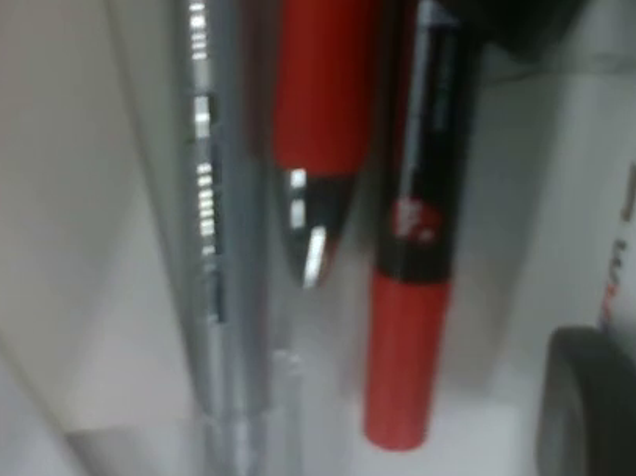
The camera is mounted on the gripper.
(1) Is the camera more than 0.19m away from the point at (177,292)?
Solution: no
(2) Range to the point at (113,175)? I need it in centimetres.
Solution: approx. 12.1cm
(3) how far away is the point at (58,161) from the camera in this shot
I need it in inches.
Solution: approx. 4.7in
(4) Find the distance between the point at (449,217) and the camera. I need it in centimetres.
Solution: approx. 11.6cm
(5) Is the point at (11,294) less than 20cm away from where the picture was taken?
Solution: yes
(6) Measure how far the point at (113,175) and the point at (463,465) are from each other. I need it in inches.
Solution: approx. 2.7in
